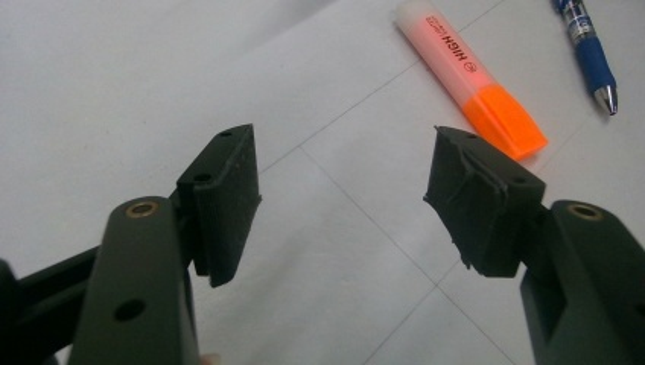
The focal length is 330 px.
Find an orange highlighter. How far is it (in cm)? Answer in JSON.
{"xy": [467, 73], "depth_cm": 17.9}
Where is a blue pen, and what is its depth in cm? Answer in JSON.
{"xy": [590, 52], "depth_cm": 19.7}
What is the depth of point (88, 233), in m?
0.144
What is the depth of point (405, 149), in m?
0.172
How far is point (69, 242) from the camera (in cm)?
14.2
